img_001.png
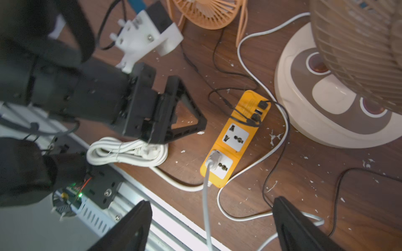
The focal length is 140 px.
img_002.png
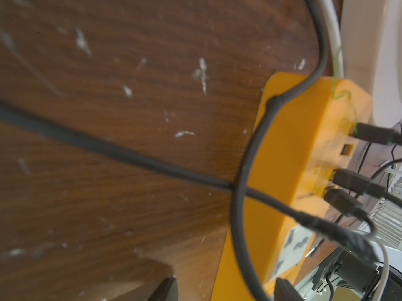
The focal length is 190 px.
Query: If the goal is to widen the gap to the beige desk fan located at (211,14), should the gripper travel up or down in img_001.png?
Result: down
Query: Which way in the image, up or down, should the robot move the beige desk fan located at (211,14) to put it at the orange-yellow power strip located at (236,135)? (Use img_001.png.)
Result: down
